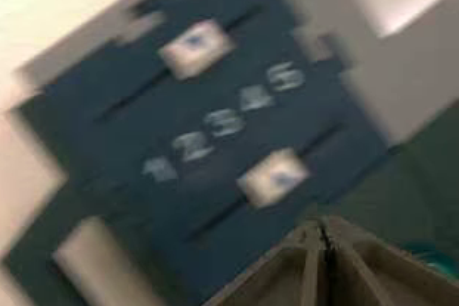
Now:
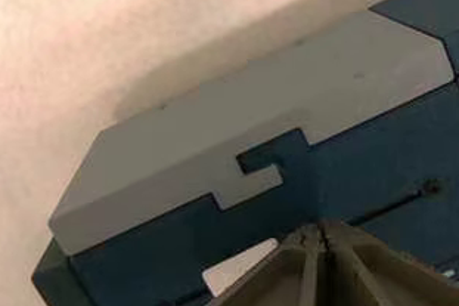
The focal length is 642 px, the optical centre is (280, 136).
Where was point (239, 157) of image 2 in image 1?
[127, 11]
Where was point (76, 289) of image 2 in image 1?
[42, 113]
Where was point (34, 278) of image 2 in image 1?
[14, 111]
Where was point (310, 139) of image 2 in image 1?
out of view
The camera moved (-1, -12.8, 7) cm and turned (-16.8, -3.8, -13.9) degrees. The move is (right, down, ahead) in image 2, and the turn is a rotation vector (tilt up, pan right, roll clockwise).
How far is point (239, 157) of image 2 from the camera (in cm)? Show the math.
In image 1: (127, 11)
Lens distortion: small
Corrected for the turn = (127, 11) rotated by (16.8, 3.8, 13.9) degrees = (218, -231)
Parallax in y = -231 - 157 = -388 px
Pixels from centre = -231 - 136 = -367 px
Depth = (focal length * move down - pixels from centre * move ahead) / parallax = (642 * (-12.8) - (-367) * 7) / (-388) = (-8217.6 - (-2569)) / (-388) = -5648.6 / (-388) = 14.6 cm
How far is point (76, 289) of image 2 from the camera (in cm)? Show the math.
In image 1: (42, 113)
Lens distortion: small
Corrected for the turn = (42, 113) rotated by (16.8, 3.8, 13.9) degrees = (111, -134)
Parallax in y = -134 - 289 = -423 px
Pixels from centre = -134 - 136 = -270 px
Depth = (focal length * move down - pixels from centre * move ahead) / parallax = (642 * (-12.8) - (-270) * 7) / (-423) = (-8217.6 - (-1890)) / (-423) = -6327.6 / (-423) = 15.0 cm
